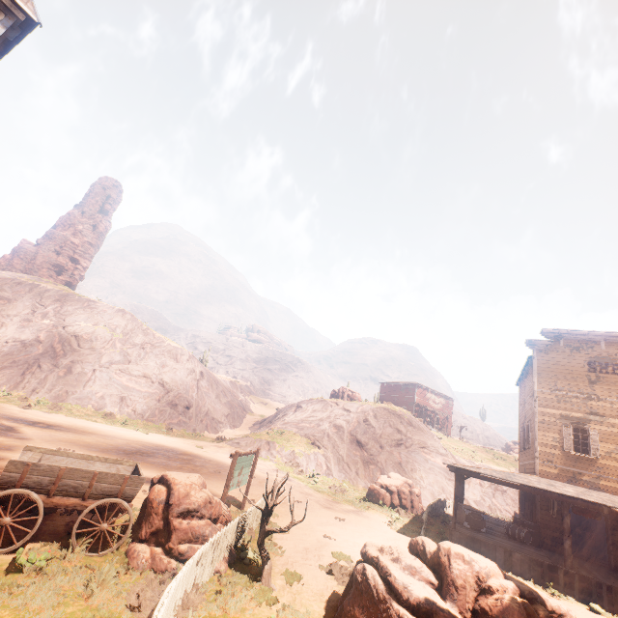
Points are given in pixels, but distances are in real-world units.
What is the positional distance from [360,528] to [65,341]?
121 feet

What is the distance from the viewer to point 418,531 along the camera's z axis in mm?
16688

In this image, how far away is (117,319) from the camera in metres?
42.4

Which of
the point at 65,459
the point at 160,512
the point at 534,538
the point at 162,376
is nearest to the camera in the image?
the point at 160,512

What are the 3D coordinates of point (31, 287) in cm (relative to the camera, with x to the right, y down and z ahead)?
(-3939, -308, 4384)

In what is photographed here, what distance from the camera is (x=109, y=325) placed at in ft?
135

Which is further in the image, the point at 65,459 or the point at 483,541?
the point at 483,541

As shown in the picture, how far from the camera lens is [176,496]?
24.4ft

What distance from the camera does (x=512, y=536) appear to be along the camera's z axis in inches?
626

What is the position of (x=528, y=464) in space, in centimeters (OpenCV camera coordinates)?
(1379, 979, 1939)

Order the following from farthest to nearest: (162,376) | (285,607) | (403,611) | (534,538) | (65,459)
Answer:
(162,376) > (534,538) > (65,459) > (285,607) > (403,611)

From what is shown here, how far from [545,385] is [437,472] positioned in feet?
52.3

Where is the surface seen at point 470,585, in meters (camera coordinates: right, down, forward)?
(3.20, 5.47, 6.11)

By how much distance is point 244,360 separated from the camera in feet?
235

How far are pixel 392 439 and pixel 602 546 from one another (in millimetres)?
15891

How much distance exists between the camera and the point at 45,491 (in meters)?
6.71

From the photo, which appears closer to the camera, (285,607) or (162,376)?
(285,607)

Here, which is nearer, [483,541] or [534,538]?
[483,541]

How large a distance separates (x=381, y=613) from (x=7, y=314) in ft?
167

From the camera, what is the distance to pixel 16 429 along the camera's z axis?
16.4 metres

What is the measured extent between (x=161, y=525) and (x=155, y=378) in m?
32.2

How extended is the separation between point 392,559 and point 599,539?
24.1 meters

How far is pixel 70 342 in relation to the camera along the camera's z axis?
3494 centimetres
